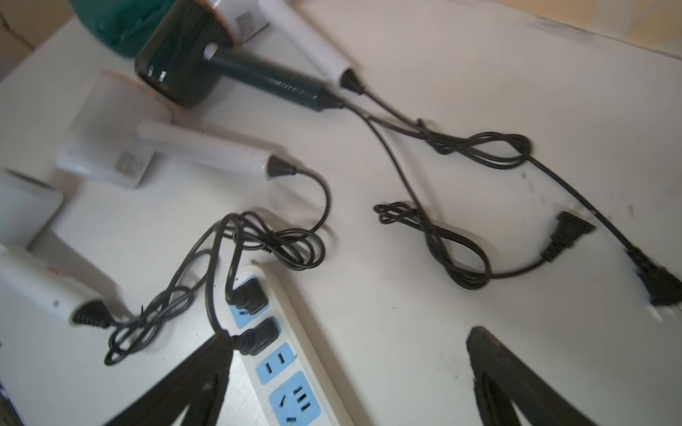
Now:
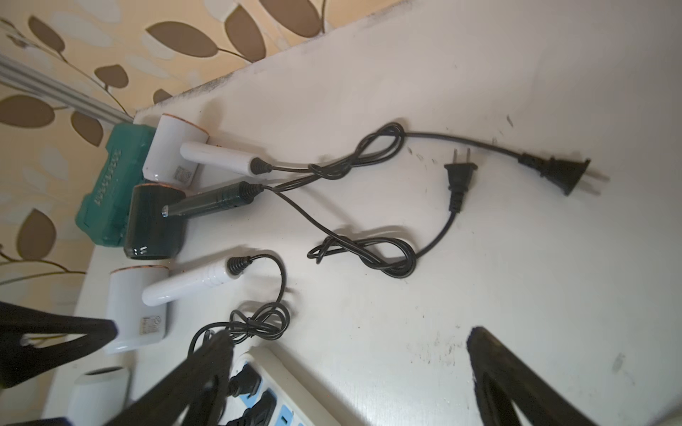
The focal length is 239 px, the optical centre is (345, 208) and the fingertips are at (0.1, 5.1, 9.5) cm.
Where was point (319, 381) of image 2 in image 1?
[325, 336]
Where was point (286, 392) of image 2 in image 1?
[293, 331]
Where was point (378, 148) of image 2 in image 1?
[493, 152]
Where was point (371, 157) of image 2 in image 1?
[482, 155]
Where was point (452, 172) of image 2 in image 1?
[568, 223]
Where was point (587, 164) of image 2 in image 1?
out of view
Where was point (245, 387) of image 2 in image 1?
[251, 303]
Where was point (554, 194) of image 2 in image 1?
[642, 297]
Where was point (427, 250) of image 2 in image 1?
[502, 276]
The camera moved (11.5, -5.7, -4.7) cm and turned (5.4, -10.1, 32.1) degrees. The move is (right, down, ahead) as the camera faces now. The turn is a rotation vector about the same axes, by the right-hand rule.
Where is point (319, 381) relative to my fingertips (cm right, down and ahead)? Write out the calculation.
Same point in image 1: (325, 336)
Lens distortion: small
With the camera's turn undone = (325, 336) rotated by (-5.4, 10.1, -32.1) degrees = (449, 348)
Parallax in x = 449 − 319 = 130 px
Pixels from centre = 449 − 345 = 104 px
Depth = (focal length × move right − pixels from centre × move ahead) ÷ parallax = (239 × 11.5 − 104 × (-4.7)) ÷ 130 = (2748.5 − (-488.8)) ÷ 130 = 3237.3 ÷ 130 = 24.9 cm
Right of the camera ≈ -2.8 cm
Down from the camera ≈ 16.8 cm
Offset = (right, down, depth) − fingertips = (-2.8, 16.8, 24.9) − (0.1, 5.1, 9.5) = (-2.9, 11.7, 15.4) cm
Would the fingertips close on that exact spot? no
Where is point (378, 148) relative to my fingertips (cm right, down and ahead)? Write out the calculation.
Same point in image 1: (493, 152)
Lens distortion: small
With the camera's turn undone = (493, 152) rotated by (-5.4, 10.1, -32.1) degrees = (496, 82)
Parallax in x = 496 − 378 = 118 px
Pixels from centre = 496 − 345 = 151 px
Depth = (focal length × move right − pixels from centre × move ahead) ÷ parallax = (239 × 11.5 − 151 × (-4.7)) ÷ 118 = (2748.5 − (-709.7)) ÷ 118 = 3458.2 ÷ 118 = 29.3 cm
Right of the camera ≈ 3.9 cm
Down from the camera ≈ -6.9 cm
Offset = (right, down, depth) − fingertips = (3.9, -6.9, 29.3) − (0.1, 5.1, 9.5) = (3.8, -12.0, 19.8) cm
Would the fingertips close on that exact spot? no
